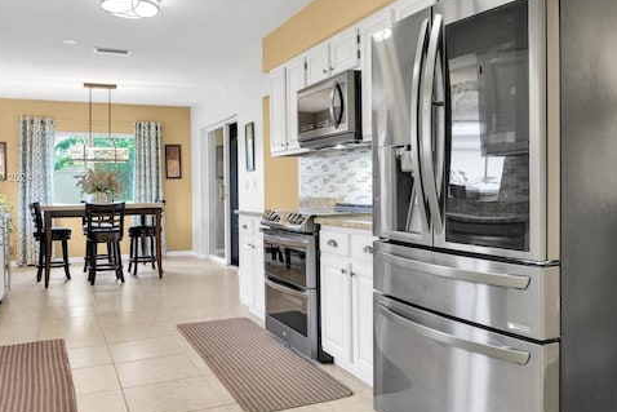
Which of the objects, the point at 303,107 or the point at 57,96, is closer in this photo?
the point at 303,107

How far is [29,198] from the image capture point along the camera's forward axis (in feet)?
25.3

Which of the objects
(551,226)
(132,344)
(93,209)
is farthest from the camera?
(93,209)

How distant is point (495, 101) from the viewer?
1844 millimetres

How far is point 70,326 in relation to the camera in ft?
14.1

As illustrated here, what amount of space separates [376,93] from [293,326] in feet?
6.01

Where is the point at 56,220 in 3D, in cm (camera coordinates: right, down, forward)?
(-378, 21, 783)

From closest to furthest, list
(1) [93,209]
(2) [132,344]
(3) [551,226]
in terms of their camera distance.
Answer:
(3) [551,226] → (2) [132,344] → (1) [93,209]

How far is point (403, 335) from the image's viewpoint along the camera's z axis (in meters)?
2.27

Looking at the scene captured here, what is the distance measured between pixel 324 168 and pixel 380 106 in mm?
2140

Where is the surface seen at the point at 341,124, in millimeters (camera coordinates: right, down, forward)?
(212, -529, 3459)

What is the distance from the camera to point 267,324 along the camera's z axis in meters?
4.07

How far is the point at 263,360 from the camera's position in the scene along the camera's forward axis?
3.44 m

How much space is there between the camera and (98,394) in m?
2.90

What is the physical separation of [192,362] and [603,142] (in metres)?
2.65

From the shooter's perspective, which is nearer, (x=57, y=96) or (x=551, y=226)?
(x=551, y=226)

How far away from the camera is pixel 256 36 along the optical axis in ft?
16.1

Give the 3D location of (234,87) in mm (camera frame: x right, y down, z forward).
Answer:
(-954, -1525, 6741)

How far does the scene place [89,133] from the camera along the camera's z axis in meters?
8.16

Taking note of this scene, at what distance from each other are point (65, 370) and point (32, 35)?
9.94 feet

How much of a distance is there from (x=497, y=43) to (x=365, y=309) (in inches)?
62.6

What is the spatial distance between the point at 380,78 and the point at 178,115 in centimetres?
685

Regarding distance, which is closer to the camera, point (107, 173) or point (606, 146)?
point (606, 146)
